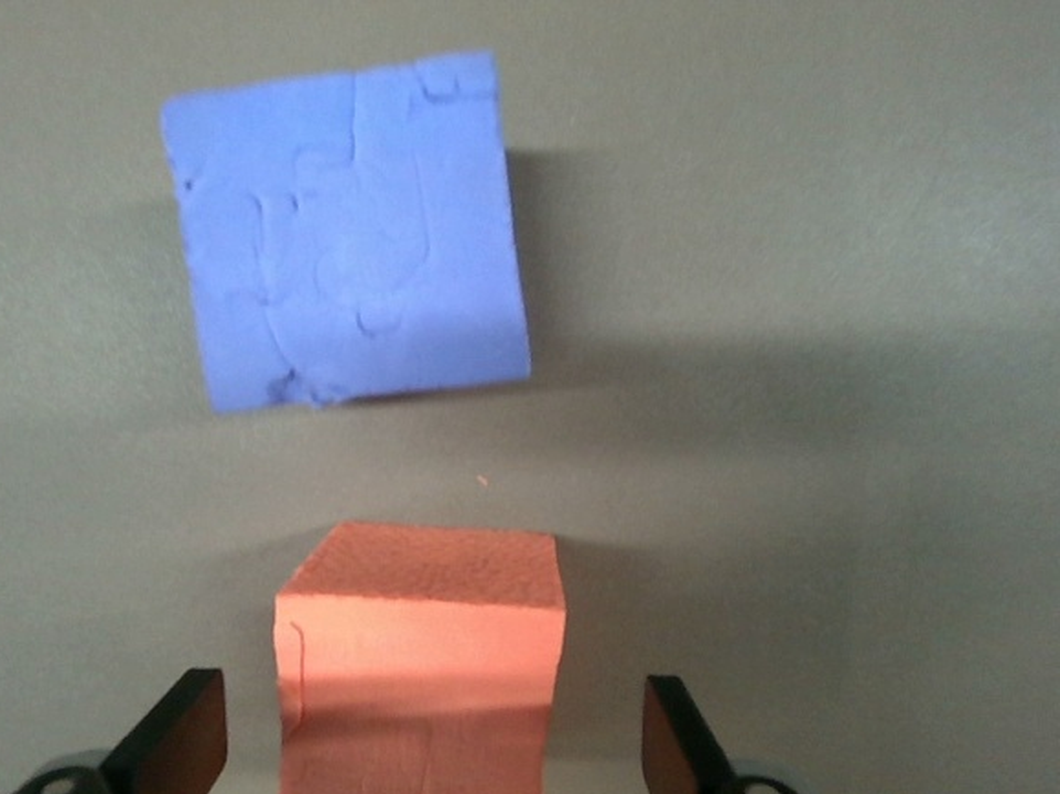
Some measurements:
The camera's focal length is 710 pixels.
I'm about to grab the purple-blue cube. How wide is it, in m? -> ~0.06 meters.
